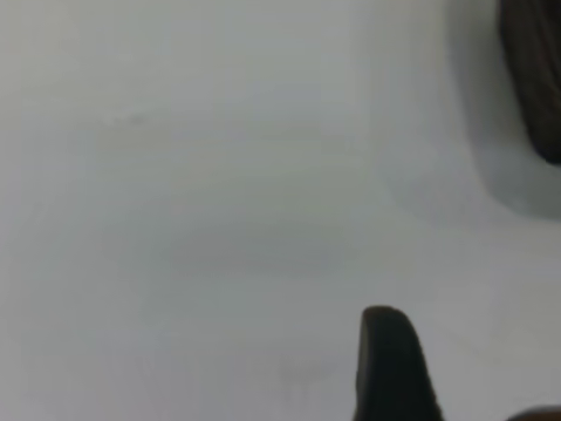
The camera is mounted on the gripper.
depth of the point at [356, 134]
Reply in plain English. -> The depth of the point at [356, 134] is 49.9 cm.
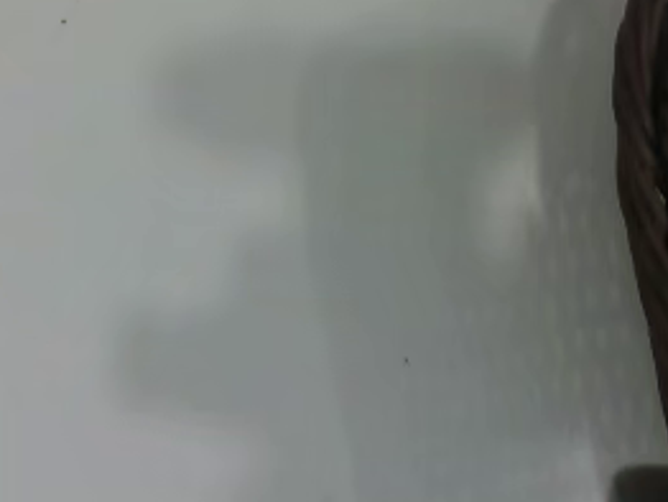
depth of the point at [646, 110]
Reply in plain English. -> The depth of the point at [646, 110] is 33.7 cm.
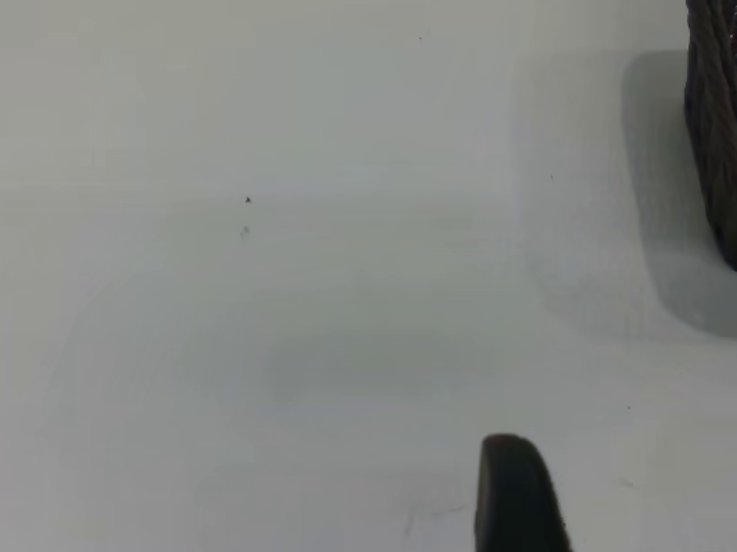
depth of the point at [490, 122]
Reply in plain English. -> The depth of the point at [490, 122] is 53.7 cm.
